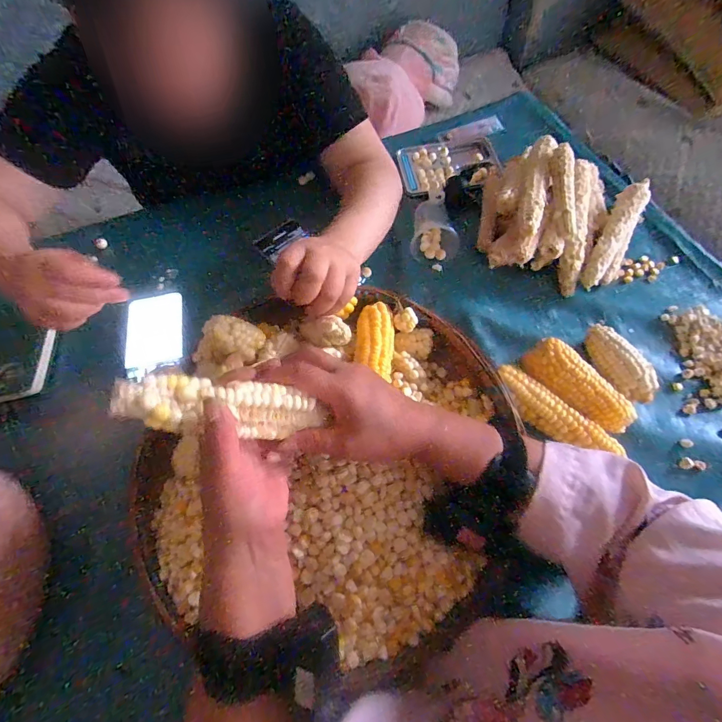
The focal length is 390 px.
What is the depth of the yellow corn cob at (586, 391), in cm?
43.6
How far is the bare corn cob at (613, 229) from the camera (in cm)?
52.8
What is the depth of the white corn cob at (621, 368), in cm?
45.0
